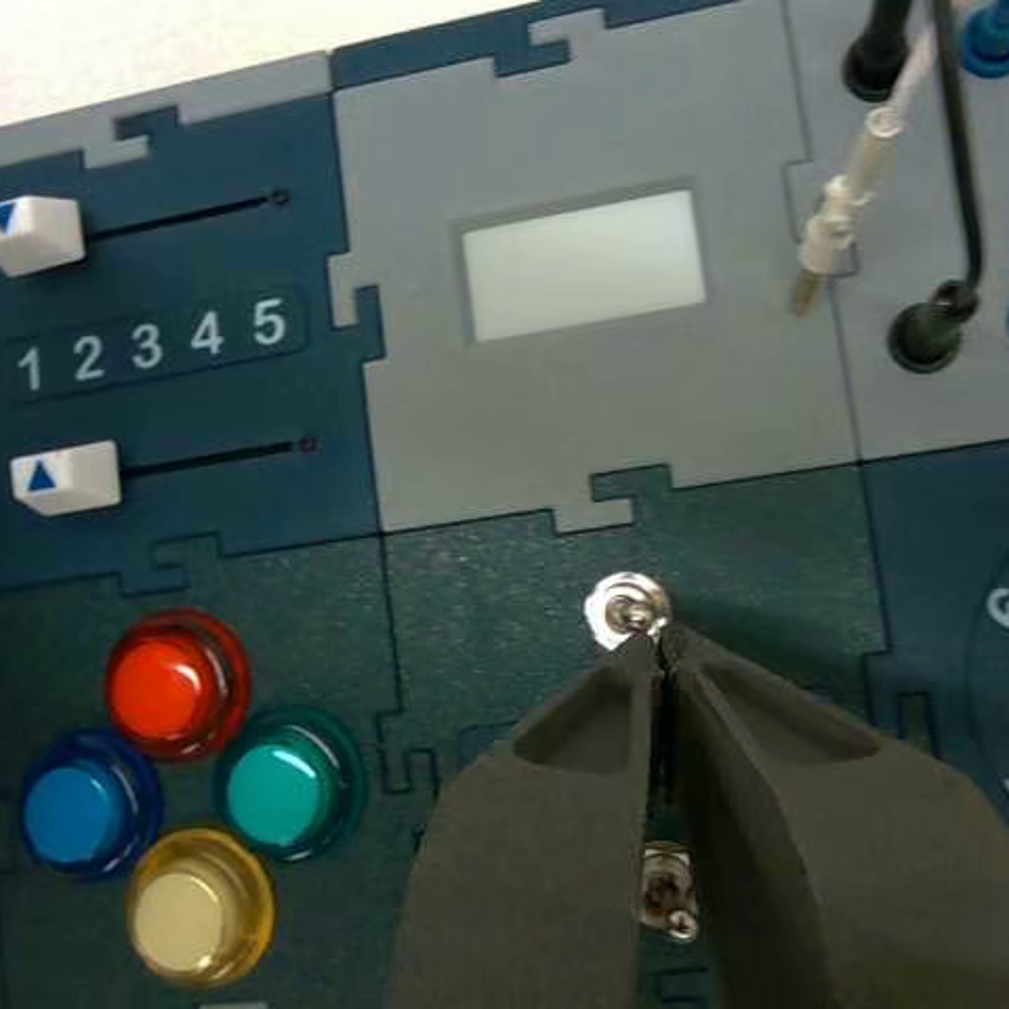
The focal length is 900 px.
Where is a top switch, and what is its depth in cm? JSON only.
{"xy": [26, 230], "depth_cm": 19.9}
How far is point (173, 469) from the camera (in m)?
0.208
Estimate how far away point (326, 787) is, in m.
0.189
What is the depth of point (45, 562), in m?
0.210
